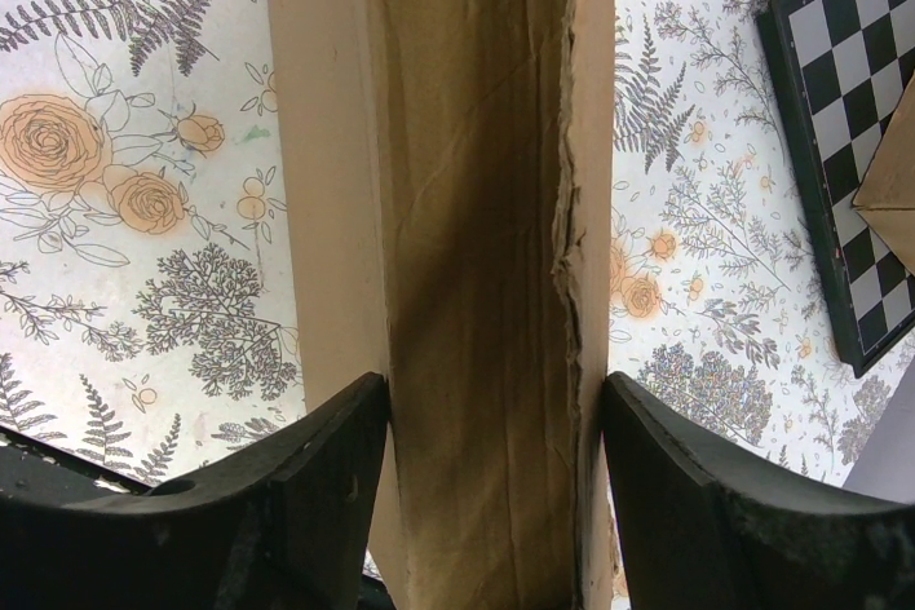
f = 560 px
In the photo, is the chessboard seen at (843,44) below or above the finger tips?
above
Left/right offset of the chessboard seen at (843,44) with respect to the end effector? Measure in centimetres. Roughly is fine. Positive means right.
25
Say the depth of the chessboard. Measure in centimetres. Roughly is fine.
40
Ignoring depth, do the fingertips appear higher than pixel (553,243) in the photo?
no
